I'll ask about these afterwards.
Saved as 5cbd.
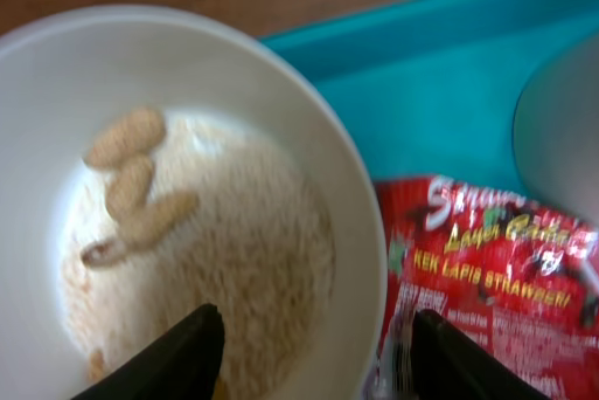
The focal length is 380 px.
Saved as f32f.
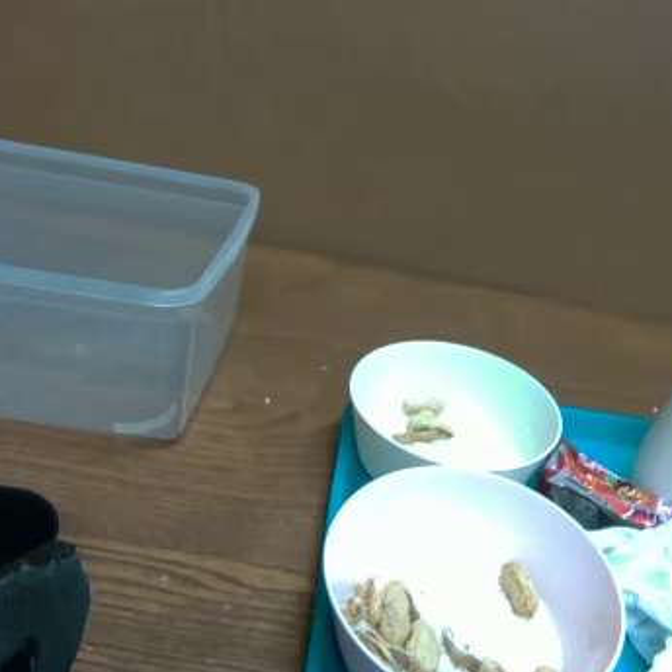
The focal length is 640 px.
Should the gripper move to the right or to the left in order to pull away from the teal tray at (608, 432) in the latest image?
left

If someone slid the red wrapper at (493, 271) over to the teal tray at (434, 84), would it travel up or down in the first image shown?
up

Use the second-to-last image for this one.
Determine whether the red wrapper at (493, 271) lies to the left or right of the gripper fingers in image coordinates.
right

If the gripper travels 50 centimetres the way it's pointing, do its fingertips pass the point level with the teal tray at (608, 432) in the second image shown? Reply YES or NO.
YES

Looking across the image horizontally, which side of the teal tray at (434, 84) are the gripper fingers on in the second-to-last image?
left

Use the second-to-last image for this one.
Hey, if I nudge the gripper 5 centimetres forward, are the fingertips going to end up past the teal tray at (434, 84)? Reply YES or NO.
NO

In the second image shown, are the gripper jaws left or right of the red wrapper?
left

